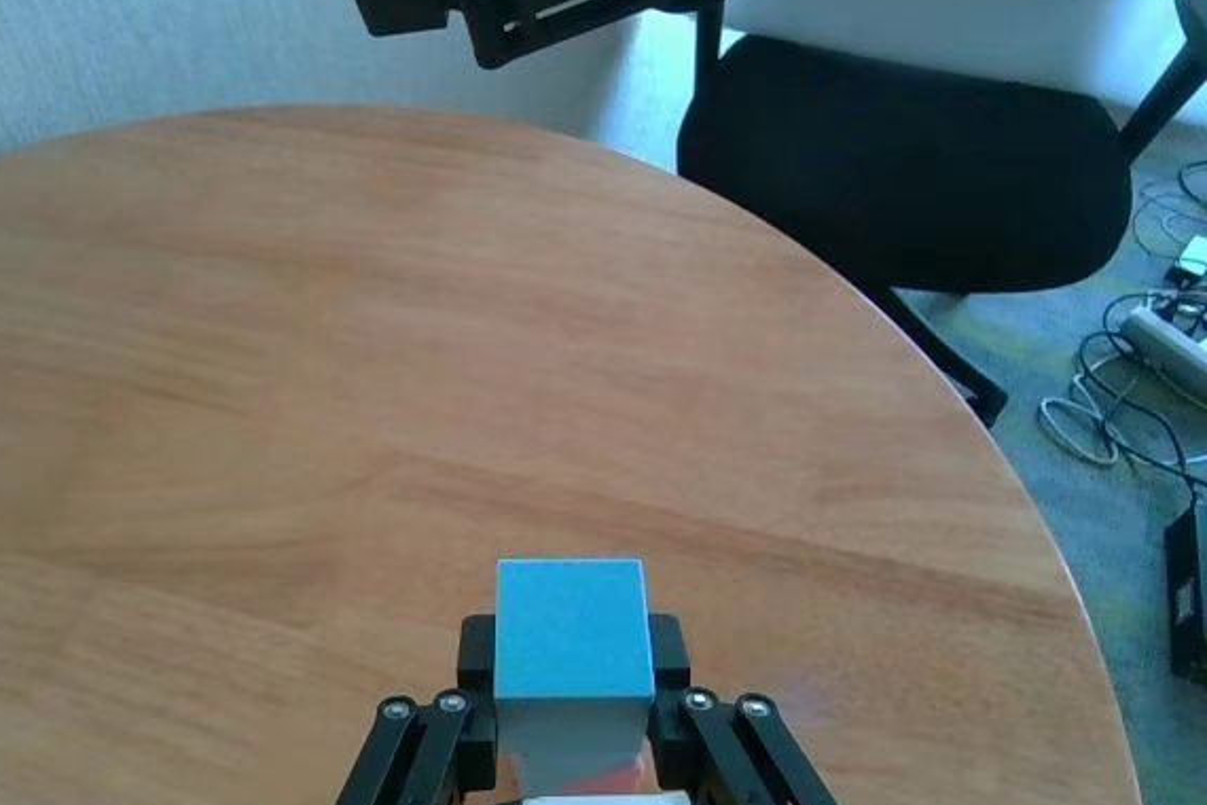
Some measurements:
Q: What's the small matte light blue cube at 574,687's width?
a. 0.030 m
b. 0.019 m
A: a. 0.030 m
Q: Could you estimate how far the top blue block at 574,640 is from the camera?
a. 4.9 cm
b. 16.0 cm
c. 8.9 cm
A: b. 16.0 cm
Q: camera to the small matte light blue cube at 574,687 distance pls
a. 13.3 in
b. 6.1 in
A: b. 6.1 in
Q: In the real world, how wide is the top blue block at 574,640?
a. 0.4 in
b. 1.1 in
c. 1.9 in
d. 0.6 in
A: b. 1.1 in
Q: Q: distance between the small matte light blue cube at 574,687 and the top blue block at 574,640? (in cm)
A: 1.0 cm
